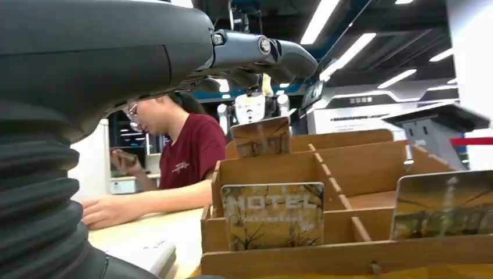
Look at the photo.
For this image, determine the depth of the card seen at 272,211.
[a] 0.254m
[b] 0.128m
[c] 0.065m
b
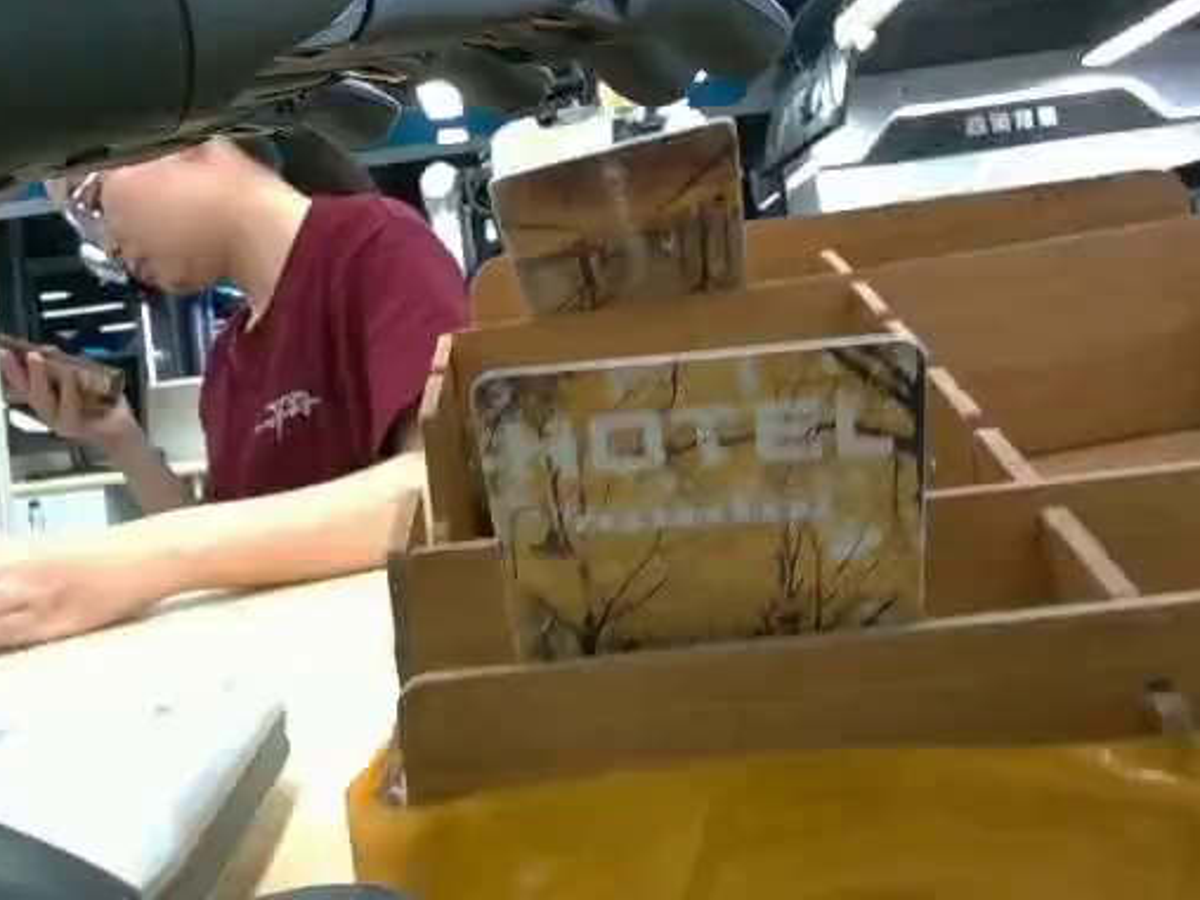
For this image, determine the depth of the card seen at 705,475.
[a] 0.119m
[b] 0.031m
[c] 0.061m
a
